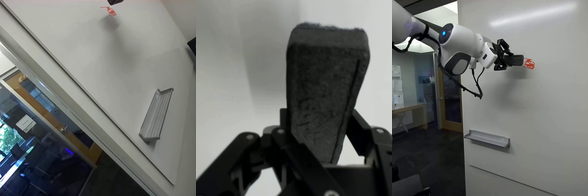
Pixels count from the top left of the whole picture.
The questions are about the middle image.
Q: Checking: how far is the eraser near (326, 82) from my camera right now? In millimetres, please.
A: 135
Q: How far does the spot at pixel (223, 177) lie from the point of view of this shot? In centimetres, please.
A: 8.4
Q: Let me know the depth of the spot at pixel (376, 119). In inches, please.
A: 11.6
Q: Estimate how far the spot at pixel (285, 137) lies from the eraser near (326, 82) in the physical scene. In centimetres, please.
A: 4.6
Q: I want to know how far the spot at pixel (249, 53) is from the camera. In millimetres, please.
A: 251
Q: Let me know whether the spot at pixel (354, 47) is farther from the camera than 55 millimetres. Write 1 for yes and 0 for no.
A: 1
